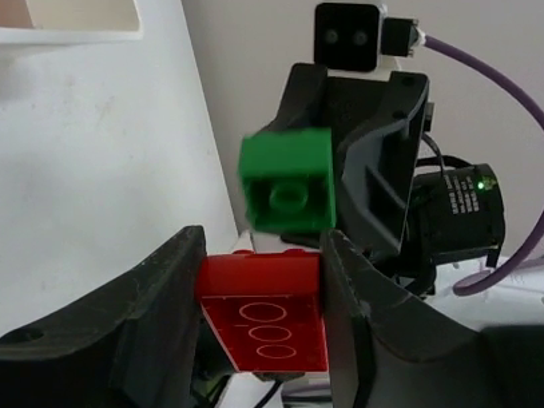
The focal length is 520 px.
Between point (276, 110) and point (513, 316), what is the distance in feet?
1.56

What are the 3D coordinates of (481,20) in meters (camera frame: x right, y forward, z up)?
(0.300, 0.722, 0.261)

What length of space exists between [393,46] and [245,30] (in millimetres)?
510

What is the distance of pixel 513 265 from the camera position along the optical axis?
16.67 inches

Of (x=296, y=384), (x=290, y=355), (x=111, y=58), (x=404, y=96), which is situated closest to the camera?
(x=290, y=355)

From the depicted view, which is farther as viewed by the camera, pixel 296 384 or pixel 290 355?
pixel 296 384

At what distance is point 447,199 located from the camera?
33.1cm

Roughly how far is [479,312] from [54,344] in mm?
432

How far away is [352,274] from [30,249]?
1.012 feet

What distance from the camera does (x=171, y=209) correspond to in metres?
0.59

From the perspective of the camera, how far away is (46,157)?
0.39 m

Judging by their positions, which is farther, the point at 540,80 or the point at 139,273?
the point at 540,80

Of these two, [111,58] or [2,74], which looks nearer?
[2,74]

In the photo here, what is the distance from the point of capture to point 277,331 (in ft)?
0.49

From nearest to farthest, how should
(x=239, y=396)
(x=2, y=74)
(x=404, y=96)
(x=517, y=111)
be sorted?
(x=404, y=96) → (x=2, y=74) → (x=239, y=396) → (x=517, y=111)

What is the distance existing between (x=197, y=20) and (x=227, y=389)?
20.78 inches

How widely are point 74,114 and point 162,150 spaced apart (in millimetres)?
163

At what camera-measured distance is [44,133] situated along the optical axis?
0.39 meters

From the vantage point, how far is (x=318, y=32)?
0.32 m

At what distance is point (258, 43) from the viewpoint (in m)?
0.78

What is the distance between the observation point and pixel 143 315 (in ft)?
0.28

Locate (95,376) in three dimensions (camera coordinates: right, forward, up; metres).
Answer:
(-0.021, 0.063, -0.020)

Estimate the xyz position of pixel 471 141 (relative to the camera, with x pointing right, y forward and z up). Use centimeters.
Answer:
(29.6, 76.3, 9.4)
